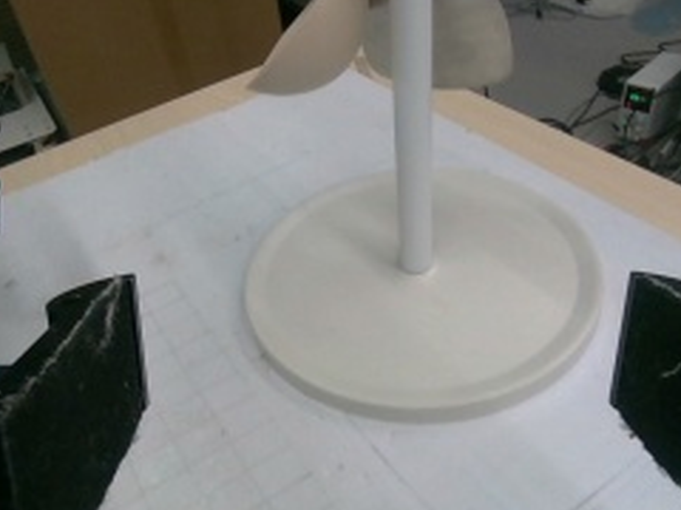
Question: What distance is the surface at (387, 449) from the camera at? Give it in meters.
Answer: 0.290 m.

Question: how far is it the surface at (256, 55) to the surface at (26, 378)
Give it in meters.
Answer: 2.044 m.

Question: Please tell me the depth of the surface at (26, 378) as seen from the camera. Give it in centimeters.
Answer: 6.5 cm.

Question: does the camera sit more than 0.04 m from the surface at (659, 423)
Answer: Yes.

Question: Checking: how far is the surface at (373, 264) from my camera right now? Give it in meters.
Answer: 0.376 m.

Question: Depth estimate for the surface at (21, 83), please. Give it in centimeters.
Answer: 204.2 cm.

